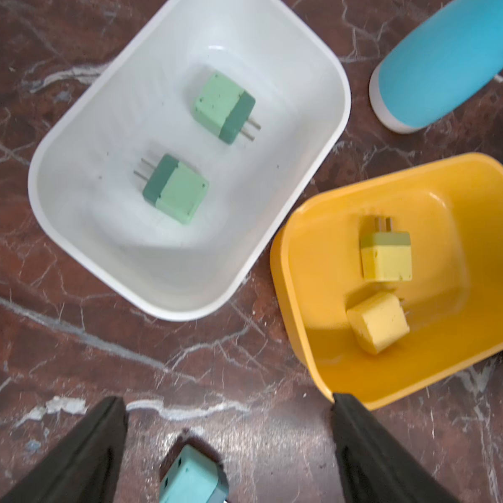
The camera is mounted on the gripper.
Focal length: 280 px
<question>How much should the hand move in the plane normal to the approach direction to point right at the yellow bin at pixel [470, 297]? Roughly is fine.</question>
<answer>Right by 0.27 meters, down by 0.10 meters.</answer>
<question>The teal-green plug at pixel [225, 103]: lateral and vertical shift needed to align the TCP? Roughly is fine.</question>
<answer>Left by 0.00 meters, up by 0.08 meters.</answer>
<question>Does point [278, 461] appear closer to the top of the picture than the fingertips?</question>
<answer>No.</answer>
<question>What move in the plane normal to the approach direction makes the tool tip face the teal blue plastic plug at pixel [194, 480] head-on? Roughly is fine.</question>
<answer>Left by 0.03 meters, down by 0.17 meters.</answer>
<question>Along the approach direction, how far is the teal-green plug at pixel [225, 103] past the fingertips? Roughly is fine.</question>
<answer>0.22 meters.</answer>
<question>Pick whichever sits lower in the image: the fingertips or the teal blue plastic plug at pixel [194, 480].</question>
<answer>The teal blue plastic plug at pixel [194, 480].</answer>
